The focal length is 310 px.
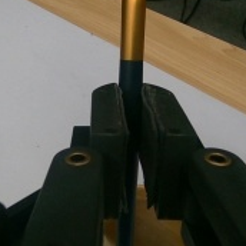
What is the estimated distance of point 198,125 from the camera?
0.937ft

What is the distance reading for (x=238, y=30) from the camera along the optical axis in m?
1.374

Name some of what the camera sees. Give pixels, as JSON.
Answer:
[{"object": "pen", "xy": [132, 12]}]

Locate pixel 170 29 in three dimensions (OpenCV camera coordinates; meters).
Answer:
(0.060, -0.118, 0.388)

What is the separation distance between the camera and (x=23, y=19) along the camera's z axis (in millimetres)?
380

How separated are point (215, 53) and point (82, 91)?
0.163 meters

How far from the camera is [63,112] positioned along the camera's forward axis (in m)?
0.299

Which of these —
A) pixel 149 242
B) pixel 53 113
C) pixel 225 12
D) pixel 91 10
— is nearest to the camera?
pixel 149 242

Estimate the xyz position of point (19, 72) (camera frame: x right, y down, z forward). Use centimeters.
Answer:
(-11.3, -5.5, 33.0)

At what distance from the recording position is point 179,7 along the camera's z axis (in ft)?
4.839

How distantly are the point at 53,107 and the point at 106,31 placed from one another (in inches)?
5.60

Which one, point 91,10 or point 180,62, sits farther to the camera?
point 91,10

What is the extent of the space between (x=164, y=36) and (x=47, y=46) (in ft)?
0.470

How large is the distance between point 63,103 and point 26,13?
0.161m

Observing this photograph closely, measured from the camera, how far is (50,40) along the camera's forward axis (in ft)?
1.169

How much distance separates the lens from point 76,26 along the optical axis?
36.9 cm

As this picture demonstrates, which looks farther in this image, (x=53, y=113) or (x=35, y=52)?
(x=35, y=52)

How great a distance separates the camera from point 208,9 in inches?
57.61
